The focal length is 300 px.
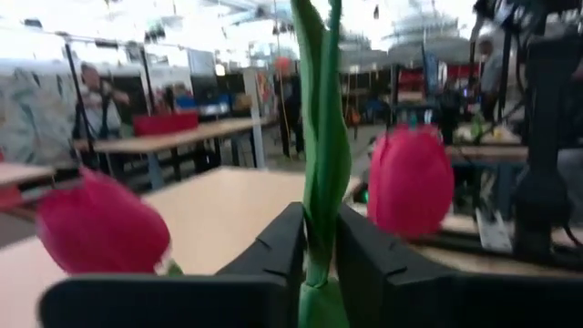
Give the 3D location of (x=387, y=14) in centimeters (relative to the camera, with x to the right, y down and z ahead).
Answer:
(157.9, -255.2, 490.9)

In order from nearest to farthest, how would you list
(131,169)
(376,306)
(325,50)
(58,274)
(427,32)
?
(376,306) → (325,50) → (58,274) → (131,169) → (427,32)

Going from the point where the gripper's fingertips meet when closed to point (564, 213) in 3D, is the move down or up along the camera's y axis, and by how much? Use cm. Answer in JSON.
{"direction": "down", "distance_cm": 6.3}

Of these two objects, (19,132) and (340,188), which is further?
(19,132)

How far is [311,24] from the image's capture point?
0.295 feet

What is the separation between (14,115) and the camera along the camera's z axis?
13.071ft

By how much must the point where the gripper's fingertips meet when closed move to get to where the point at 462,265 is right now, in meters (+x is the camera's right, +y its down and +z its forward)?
(0.315, 0.171, 0.453)

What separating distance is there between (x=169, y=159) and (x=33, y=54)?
2527 mm

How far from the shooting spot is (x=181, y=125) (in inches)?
125.60

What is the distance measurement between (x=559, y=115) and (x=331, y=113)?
59.9 cm

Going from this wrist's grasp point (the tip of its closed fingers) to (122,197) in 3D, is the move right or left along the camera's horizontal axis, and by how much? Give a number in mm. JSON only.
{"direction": "left", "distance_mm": 70}

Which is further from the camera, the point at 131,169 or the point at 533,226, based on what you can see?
the point at 131,169

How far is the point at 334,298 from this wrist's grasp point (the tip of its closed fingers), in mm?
31

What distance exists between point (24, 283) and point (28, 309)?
0.399ft

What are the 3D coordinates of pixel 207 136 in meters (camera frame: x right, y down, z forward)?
(-0.843, -0.297, 2.893)

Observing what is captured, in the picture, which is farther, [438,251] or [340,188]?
[438,251]

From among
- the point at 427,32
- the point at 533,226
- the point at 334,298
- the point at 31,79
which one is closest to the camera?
the point at 334,298

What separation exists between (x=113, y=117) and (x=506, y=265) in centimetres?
354.6

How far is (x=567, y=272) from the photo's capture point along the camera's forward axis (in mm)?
514

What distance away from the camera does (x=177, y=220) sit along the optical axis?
2.947 feet

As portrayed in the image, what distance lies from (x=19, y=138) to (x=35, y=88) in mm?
721

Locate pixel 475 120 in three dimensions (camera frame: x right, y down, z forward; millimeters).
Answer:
(1091, -275, 1758)

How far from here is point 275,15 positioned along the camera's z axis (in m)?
5.42

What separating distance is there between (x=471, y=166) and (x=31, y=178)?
2.46 meters

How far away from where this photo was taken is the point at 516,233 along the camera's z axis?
1.877ft

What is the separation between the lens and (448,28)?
4.57 m

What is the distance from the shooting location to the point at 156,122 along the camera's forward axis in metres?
2.98
